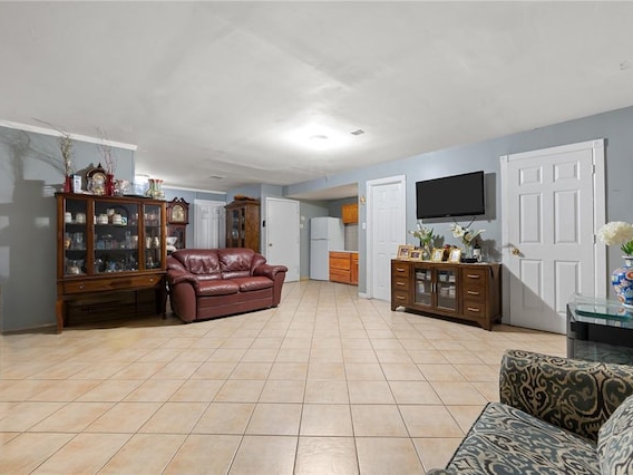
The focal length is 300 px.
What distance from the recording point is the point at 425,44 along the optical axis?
1.98 m

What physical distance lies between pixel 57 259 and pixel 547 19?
480 centimetres

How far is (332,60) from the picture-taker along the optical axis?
7.07 feet

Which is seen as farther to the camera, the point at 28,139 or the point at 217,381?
the point at 28,139

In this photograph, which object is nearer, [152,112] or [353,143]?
[152,112]

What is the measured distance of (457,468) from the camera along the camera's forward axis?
822 mm

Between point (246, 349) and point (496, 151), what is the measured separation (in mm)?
3764

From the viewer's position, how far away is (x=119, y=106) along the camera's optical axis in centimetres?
292

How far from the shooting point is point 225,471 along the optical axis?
1.39 meters

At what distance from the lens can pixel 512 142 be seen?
370 cm

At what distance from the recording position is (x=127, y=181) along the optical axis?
4.13 meters

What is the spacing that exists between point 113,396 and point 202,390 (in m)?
0.57

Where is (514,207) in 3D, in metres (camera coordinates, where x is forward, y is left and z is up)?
(3.69, -2.40, 0.36)

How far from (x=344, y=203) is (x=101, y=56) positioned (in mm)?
6475

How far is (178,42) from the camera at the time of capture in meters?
1.97

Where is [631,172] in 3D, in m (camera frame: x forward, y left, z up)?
(2.93, -3.03, 0.63)

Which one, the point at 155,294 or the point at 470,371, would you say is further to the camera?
the point at 155,294

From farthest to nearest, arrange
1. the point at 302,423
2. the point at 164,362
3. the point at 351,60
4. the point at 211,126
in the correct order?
the point at 211,126, the point at 164,362, the point at 351,60, the point at 302,423

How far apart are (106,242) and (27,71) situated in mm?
2108

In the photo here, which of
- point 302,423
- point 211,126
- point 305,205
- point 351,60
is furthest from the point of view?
point 305,205

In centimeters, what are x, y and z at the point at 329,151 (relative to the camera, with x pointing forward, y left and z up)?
(436, -19, 124)

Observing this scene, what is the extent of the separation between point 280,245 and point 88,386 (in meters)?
5.22

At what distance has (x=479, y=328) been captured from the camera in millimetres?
3624
